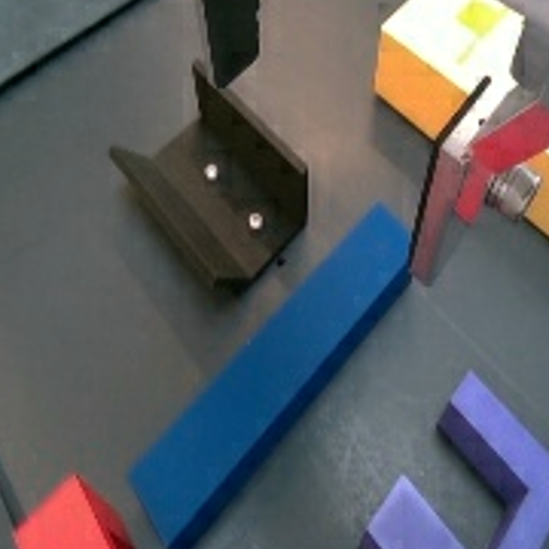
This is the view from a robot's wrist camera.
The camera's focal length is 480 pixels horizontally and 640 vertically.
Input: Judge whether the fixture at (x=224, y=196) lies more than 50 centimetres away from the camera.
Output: No.
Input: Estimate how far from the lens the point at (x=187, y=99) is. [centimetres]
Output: 41.7 centimetres.
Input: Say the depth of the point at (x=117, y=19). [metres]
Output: 0.466 metres.
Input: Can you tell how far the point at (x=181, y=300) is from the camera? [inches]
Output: 13.3 inches.
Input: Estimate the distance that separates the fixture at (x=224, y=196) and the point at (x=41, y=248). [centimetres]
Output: 13.8 centimetres.
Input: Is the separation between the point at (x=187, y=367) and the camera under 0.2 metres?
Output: No.
